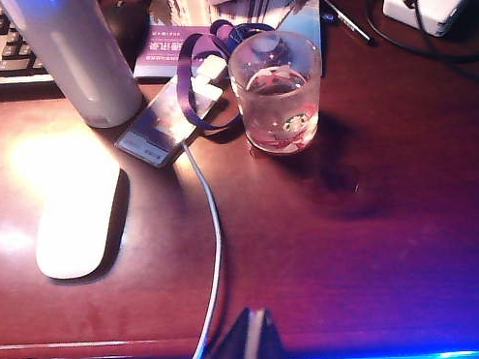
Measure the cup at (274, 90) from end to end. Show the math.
Real size ≈ 11.2 cm
Edge pixels: (274, 31), (274, 153)
Size in pixels = 153 - 31 = 122 px
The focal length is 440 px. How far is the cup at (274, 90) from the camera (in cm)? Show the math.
Distance = focal length · real size / size in pixels = 440 · 11.2 / 122 = 40.4 cm
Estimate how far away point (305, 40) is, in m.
0.38
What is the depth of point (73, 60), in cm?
36.8
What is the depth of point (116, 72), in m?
0.41
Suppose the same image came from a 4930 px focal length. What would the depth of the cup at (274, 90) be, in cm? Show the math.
Distance = focal length · real size / size in pixels = 4930 · 11.2 / 122 = 452.6 cm
